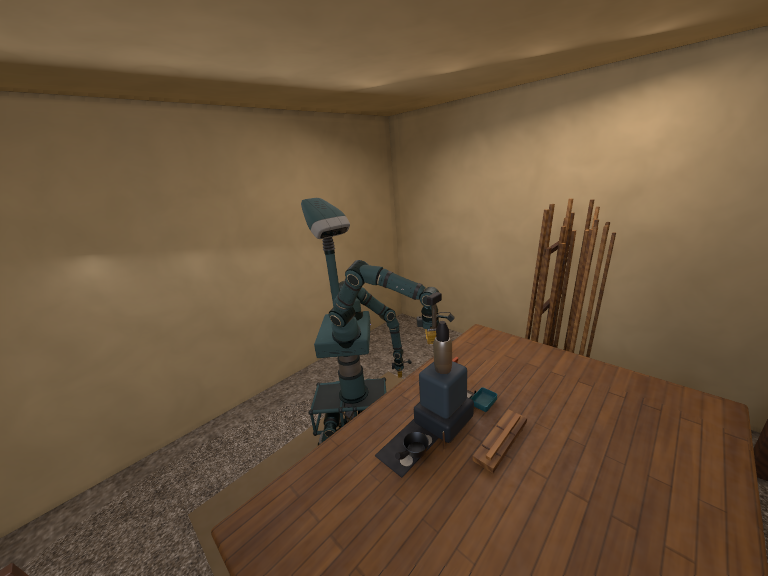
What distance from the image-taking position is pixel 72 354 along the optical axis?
6.339 ft

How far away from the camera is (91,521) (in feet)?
6.288

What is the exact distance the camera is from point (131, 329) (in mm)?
2122

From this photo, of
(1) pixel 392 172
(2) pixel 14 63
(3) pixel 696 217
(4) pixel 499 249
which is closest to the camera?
(2) pixel 14 63

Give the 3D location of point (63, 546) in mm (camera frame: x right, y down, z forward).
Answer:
(-1856, 1497, 1794)

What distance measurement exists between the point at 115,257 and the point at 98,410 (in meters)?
1.041

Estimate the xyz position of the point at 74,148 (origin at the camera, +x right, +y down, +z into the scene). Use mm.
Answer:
(-1765, -795, 1766)

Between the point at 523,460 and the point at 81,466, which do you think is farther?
the point at 81,466

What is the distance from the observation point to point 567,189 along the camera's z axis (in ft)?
7.985

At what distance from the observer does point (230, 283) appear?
2.534 m

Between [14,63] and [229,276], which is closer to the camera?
[14,63]

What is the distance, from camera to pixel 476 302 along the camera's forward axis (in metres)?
3.355

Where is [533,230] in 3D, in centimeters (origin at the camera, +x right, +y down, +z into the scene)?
(130.7, -50.3, 270.9)

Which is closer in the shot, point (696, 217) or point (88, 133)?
point (88, 133)

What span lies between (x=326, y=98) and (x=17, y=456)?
3031mm

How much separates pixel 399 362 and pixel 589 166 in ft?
6.629

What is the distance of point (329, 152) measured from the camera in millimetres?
2952

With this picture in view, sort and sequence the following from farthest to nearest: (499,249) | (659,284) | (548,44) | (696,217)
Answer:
1. (499,249)
2. (659,284)
3. (696,217)
4. (548,44)

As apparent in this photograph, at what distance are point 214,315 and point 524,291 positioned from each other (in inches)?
107.93

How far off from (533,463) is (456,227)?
2.483 m

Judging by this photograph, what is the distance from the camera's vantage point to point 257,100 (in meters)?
2.200

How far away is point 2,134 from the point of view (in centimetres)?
157.8

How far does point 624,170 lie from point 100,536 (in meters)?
4.070
